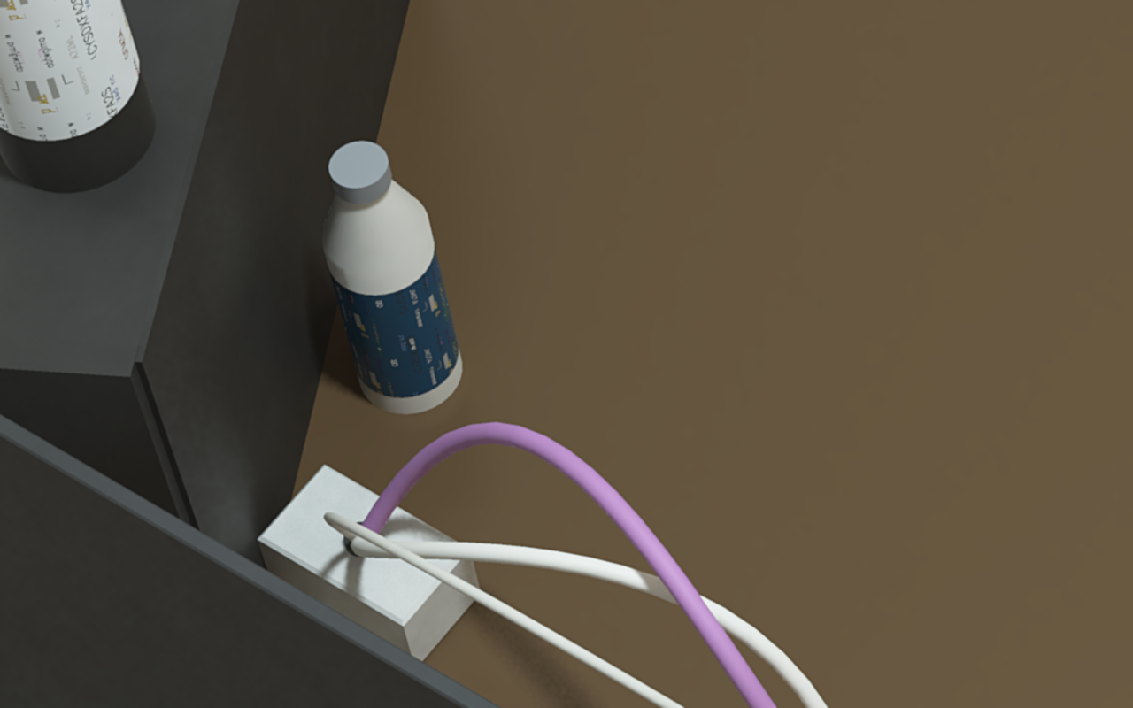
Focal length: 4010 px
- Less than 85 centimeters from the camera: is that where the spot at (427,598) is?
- No
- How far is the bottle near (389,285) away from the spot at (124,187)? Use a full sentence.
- In the real scene, the bottle near (389,285) and the spot at (124,187) are separated by 20 centimeters, point to point.
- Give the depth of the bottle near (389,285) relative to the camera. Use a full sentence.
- Seen from the camera, the bottle near (389,285) lies at a depth of 205 centimeters.
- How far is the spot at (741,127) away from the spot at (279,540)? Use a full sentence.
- The distance separating the spot at (741,127) and the spot at (279,540) is roughly 38 centimeters.
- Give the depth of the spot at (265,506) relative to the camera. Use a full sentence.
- Along the camera's viewing axis, the spot at (265,506) is 206 centimeters out.
